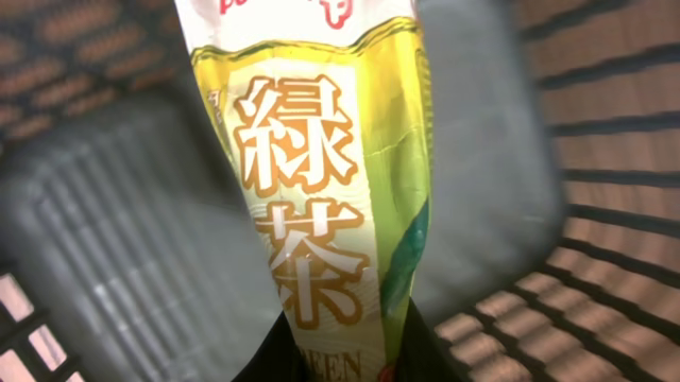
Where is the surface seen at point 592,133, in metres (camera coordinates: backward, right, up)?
(-0.226, 0.166, 0.039)

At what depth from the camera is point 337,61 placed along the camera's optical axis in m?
0.07

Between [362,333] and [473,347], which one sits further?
[473,347]

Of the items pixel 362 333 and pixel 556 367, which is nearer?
pixel 362 333

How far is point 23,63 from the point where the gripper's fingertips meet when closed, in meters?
0.15

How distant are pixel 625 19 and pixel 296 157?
8.39 inches

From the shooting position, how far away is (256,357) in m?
0.06

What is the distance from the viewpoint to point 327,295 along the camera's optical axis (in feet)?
0.21

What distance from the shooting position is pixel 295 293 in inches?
2.61

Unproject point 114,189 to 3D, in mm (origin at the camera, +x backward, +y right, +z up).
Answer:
(-217, -144, 2)

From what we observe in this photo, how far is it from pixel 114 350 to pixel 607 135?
354 mm

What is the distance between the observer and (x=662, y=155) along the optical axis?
194mm

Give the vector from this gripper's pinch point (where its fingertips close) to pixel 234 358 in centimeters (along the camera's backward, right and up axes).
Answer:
(-15.3, -7.7, -8.6)

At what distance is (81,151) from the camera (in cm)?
20.8

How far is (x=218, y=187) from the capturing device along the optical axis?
229 mm

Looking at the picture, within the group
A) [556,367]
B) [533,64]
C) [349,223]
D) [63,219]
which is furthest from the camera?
[533,64]

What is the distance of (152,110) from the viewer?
0.21m

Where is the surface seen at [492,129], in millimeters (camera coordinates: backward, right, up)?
(-258, 113, 47)

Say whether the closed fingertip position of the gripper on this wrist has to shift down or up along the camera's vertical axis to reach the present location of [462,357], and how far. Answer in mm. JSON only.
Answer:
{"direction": "down", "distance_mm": 75}

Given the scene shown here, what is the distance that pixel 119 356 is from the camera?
0.766 ft

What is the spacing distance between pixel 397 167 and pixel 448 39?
0.21m

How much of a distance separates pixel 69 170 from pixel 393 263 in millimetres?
230

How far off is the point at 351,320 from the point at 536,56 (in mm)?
246

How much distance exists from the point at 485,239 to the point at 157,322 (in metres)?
0.25

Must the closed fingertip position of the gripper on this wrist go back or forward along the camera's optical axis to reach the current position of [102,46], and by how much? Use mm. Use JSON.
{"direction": "forward", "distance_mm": 49}

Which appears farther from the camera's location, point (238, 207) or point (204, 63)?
point (238, 207)

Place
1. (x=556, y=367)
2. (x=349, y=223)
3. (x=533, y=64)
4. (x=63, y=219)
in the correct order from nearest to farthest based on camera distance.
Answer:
1. (x=349, y=223)
2. (x=556, y=367)
3. (x=63, y=219)
4. (x=533, y=64)
